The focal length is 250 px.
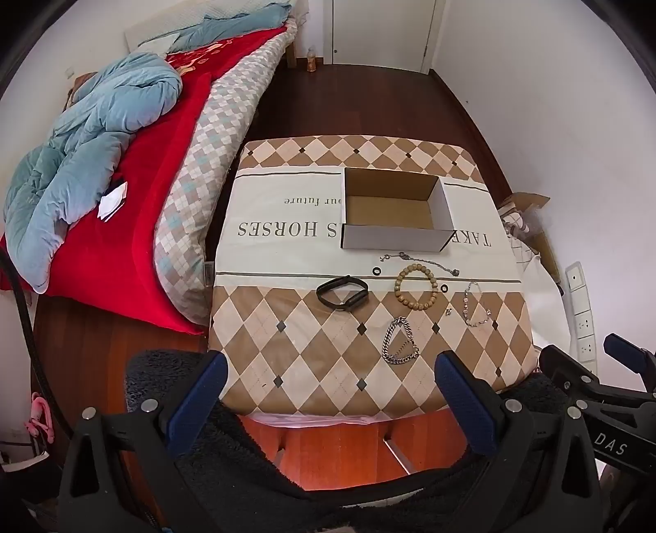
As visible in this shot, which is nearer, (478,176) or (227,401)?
(227,401)

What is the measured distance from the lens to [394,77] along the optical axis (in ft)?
4.985

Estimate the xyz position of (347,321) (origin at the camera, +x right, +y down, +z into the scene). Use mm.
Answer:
(26, 64, 370)

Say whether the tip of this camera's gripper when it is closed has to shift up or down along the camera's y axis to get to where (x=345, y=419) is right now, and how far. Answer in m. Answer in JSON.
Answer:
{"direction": "down", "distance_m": 0.175}

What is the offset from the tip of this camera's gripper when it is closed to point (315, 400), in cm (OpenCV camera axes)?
(-2.0, 13.9, 19.8)

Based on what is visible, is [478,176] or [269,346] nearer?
[269,346]

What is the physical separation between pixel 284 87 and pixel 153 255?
5.512 feet

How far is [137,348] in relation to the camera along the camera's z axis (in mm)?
773

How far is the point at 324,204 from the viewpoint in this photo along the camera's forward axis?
450mm

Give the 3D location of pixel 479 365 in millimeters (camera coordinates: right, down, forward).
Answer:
(244, 143, 342)

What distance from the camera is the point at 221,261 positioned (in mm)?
407

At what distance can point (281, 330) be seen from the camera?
1.203 ft

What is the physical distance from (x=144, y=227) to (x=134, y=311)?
0.905 feet

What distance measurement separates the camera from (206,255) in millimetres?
498

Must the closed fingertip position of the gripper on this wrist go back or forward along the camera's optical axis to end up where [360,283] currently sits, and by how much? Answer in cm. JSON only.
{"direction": "forward", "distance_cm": 25.1}

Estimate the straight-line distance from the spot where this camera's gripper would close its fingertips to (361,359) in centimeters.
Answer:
24.1

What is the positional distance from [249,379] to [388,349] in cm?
21.0

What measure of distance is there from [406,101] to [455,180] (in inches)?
52.53

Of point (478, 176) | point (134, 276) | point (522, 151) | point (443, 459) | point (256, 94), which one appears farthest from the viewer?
point (522, 151)

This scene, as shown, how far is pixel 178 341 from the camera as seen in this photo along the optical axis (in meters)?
0.793

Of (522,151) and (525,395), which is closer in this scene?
(525,395)

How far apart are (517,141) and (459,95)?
0.770 meters

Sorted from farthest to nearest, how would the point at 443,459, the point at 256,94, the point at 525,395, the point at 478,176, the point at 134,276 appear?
the point at 256,94
the point at 443,459
the point at 478,176
the point at 134,276
the point at 525,395

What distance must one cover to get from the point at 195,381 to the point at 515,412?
0.376ft

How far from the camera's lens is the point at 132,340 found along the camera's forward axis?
2.568 feet

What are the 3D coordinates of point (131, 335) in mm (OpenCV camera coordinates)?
(-827, 238, 791)

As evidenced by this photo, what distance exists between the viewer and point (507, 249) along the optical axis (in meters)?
0.423
